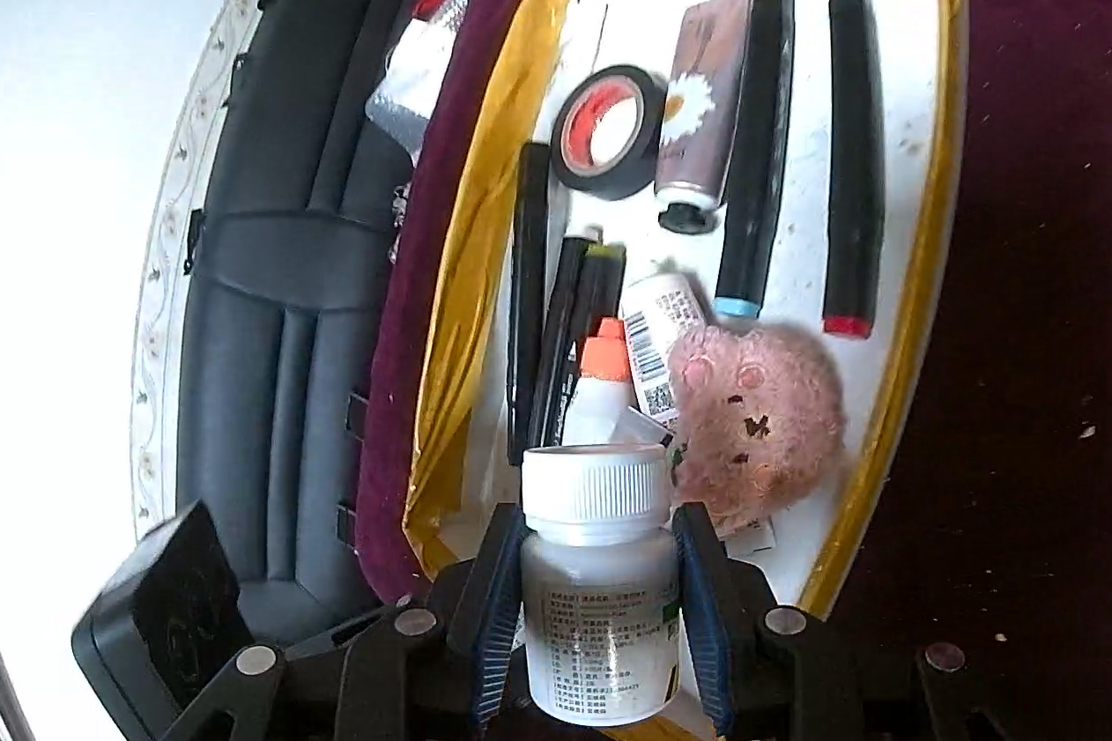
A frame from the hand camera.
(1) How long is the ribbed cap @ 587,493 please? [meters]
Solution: 0.029 meters
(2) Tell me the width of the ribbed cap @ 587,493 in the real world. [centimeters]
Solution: 1.8 centimeters
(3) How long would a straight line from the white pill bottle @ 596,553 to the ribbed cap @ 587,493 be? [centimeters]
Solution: 1.1 centimeters
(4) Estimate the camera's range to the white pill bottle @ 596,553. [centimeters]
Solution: 9.7 centimeters
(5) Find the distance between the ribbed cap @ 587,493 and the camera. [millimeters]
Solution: 98 millimeters
